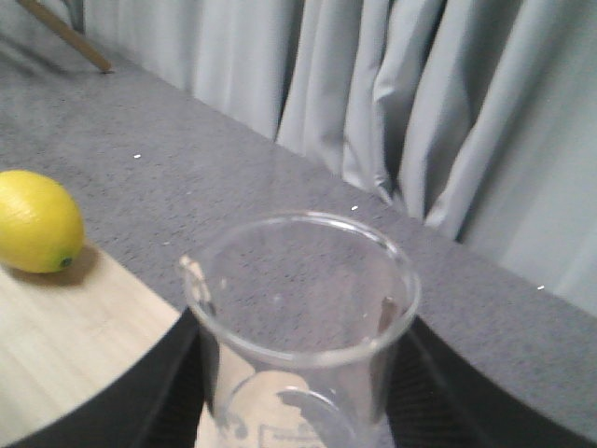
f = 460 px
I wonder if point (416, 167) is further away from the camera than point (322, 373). Yes
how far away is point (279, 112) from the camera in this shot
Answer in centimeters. About 66.6 centimetres
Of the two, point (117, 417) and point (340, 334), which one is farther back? Point (340, 334)
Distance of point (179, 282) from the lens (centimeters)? About 38.5 centimetres
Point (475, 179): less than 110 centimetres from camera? Yes
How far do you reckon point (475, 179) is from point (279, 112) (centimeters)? About 30.0 centimetres
